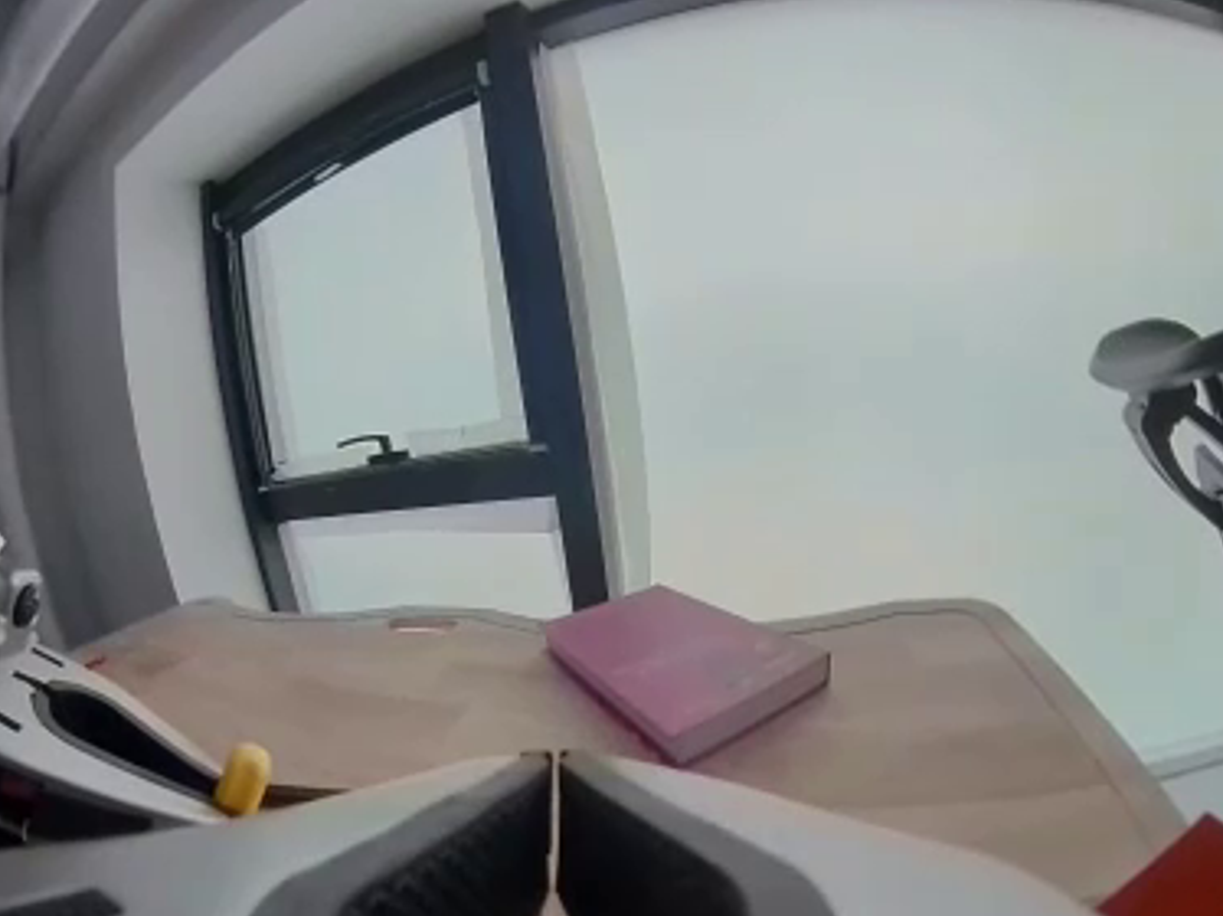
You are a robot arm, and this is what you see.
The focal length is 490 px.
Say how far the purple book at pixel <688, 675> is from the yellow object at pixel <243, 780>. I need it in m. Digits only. 0.312
